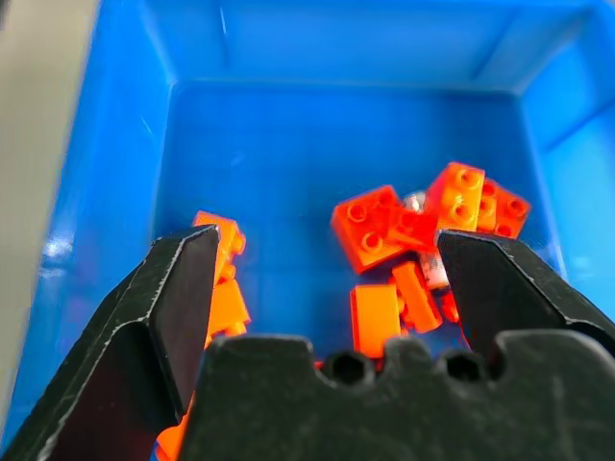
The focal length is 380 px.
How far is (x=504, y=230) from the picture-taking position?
17.6 cm

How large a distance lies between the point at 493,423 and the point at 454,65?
0.206 metres

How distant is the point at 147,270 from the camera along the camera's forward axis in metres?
0.069

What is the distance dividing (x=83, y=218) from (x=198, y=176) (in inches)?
2.97

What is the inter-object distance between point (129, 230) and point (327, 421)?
0.467 ft

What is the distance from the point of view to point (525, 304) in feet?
0.221

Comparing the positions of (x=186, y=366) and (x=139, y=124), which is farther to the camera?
(x=139, y=124)

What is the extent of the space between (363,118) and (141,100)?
0.380 feet

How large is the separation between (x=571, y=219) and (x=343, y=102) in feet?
0.427

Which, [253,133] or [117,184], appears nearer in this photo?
[117,184]

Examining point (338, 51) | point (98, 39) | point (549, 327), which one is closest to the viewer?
point (549, 327)

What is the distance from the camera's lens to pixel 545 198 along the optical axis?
0.195 m

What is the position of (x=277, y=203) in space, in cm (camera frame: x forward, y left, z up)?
(19.2, 1.3, 1.4)

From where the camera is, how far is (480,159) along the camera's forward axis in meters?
0.207

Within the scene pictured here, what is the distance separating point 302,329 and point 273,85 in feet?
0.443

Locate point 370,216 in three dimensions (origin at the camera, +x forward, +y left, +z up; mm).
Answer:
(173, -31, 6)

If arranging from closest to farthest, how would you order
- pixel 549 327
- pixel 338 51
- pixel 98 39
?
pixel 549 327 < pixel 98 39 < pixel 338 51

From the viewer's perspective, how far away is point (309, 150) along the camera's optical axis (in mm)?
205

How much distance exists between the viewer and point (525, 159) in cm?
20.7

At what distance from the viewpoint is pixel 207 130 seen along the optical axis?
0.675 feet

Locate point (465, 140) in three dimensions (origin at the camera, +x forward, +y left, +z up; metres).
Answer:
(0.211, -0.091, 0.050)

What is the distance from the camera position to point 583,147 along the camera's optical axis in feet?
0.566
